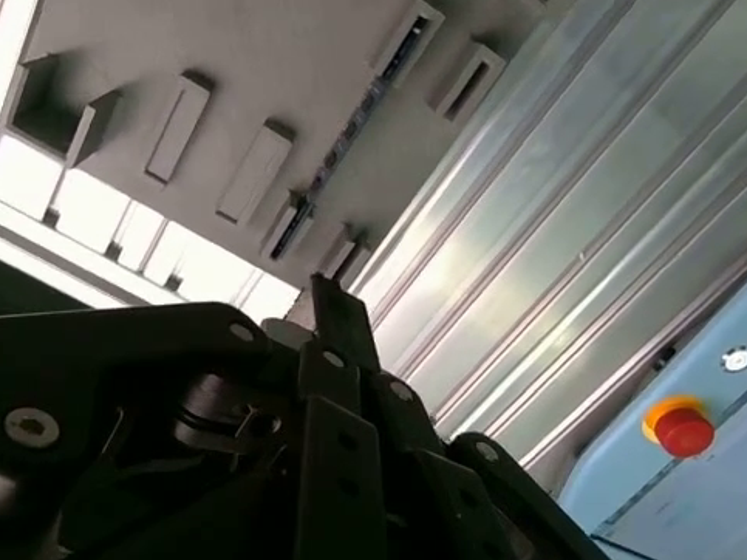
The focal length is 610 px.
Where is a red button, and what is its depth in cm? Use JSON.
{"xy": [684, 432], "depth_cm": 35.4}
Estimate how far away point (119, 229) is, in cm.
36.1
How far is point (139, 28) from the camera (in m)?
0.296
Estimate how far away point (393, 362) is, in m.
0.402
